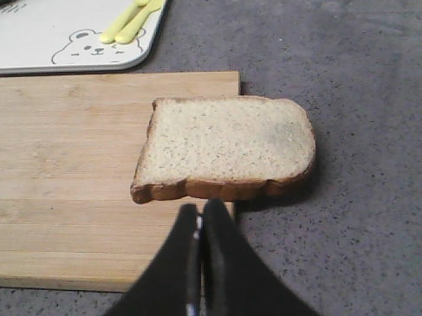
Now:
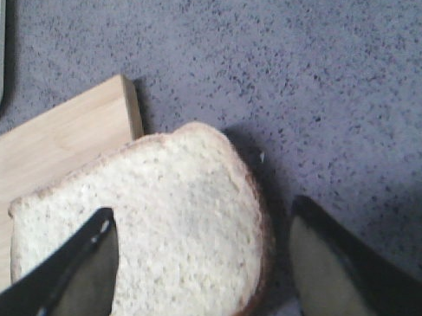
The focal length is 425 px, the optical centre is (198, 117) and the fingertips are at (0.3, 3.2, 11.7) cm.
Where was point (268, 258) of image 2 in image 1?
[312, 165]
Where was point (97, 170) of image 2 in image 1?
[219, 101]
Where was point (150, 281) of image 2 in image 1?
[240, 153]
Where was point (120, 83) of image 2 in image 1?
[237, 75]
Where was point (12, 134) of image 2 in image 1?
[154, 75]
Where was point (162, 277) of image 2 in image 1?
[248, 154]
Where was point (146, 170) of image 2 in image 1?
[250, 110]
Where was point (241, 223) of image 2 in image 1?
[302, 146]
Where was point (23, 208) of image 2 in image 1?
[164, 103]
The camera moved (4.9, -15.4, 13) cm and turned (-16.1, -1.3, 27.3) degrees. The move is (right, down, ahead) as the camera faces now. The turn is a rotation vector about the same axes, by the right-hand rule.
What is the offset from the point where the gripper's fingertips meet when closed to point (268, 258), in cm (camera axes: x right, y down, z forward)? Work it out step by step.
In image 1: (312, 165)
Lens distortion: small
Without the rotation = (312, 165) rotated by (16.1, 1.3, -27.3) degrees = (306, -13)
Parallax in y = -13 - 258 = -271 px
Pixels from centre = -13 - 117 = -130 px
Depth = (focal length · move down - pixels from centre · move ahead) / parallax = (425 · (-15.4) - (-130) · 13) / (-271) = (-6545 - (-1690)) / (-271) = -4855 / (-271) = 17.9 cm
Right of the camera = (x - centre x) · depth / focal length = (268 - 198) · 17.9 / 425 = 2.9 cm
Down from the camera = (y - centre y) · depth / focal length = (258 - 117) · 17.9 / 425 = 5.9 cm
From the fingertips = (right, down, depth) - fingertips = (2.9, 5.9, 17.9) - (0.3, 3.2, 11.7) = (2.6, 2.7, 6.2) cm
If I closed now, would that point be between the fingertips? no
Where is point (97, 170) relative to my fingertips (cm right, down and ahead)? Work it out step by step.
In image 1: (219, 101)
Lens distortion: small
Without the rotation = (219, 101) rotated by (16.1, 1.3, -27.3) degrees = (190, -29)
Parallax in y = -29 - 170 = -199 px
Pixels from centre = -29 - 117 = -146 px
Depth = (focal length · move down - pixels from centre · move ahead) / parallax = (425 · (-15.4) - (-146) · 13) / (-199) = (-6545 - (-1898)) / (-199) = -4647 / (-199) = 23.4 cm
Right of the camera = (x - centre x) · depth / focal length = (97 - 198) · 23.4 / 425 = -5.6 cm
Down from the camera = (y - centre y) · depth / focal length = (170 - 117) · 23.4 / 425 = 2.9 cm
From the fingertips = (right, down, depth) - fingertips = (-5.6, 2.9, 23.4) - (0.3, 3.2, 11.7) = (-5.9, -0.3, 11.7) cm
If I closed now, would that point be between the fingertips? no
